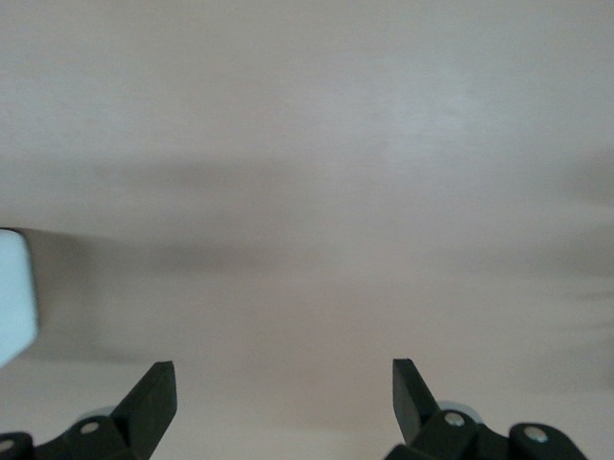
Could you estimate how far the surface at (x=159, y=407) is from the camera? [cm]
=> Estimated at 13.3cm.
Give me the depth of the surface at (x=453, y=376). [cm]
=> Roughly 46.6cm from the viewpoint.
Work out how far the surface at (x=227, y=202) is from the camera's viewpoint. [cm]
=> About 41.1cm from the camera.
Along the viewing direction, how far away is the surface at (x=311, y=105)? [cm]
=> That's 38.7cm.
